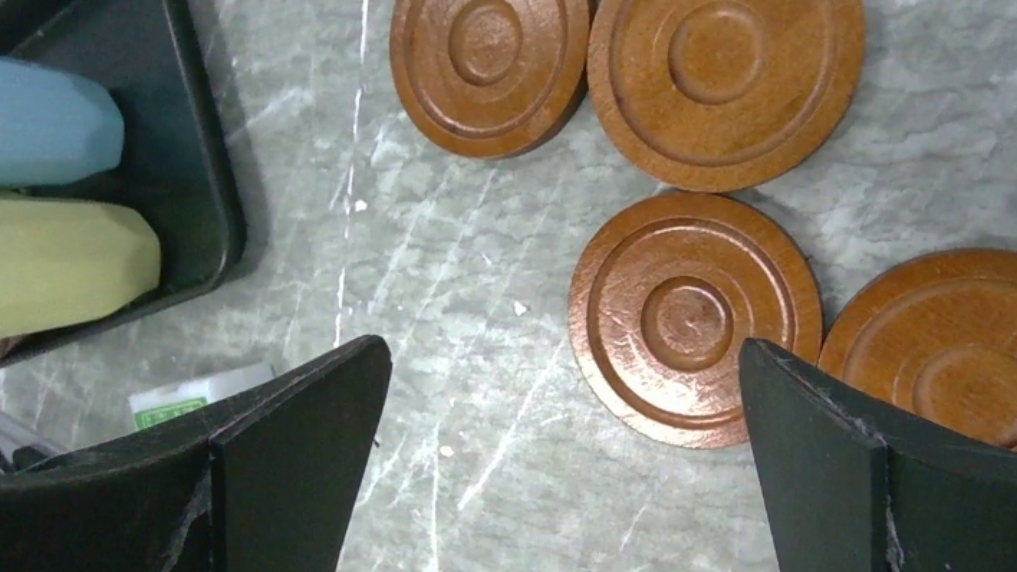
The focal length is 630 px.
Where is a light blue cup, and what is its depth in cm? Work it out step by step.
Location: (45, 122)
Endpoints: (45, 68), (45, 184)
Size in the image = 184 − 68 = 116 px
True size ≈ 7.2 cm
Depth = focal length × true size / size in the image = 630 × 7.2 / 116 = 39.1 cm
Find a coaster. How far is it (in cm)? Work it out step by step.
Location: (691, 280)
Endpoints: (610, 409), (769, 220)
Size in the image = √((769 − 610)² + (409 − 220)²) = 247 px
True size ≈ 10.9 cm
Depth = focal length × true size / size in the image = 630 × 10.9 / 247 = 27.8 cm
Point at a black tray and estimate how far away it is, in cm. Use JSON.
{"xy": [86, 16], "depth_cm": 42.6}
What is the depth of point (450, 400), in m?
0.334
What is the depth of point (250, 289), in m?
0.390
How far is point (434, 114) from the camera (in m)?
0.305
